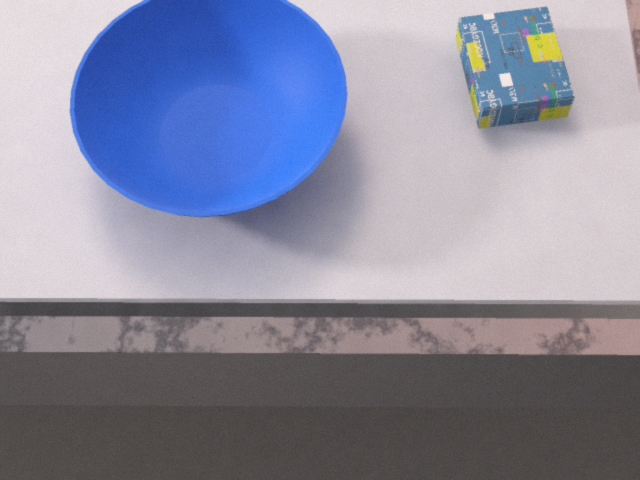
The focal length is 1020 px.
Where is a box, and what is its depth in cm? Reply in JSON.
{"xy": [513, 67], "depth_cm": 72.0}
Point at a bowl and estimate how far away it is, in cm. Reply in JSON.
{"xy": [208, 103], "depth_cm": 73.7}
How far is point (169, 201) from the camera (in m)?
0.681
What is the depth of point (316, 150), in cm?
68.5
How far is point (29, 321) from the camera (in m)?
1.321
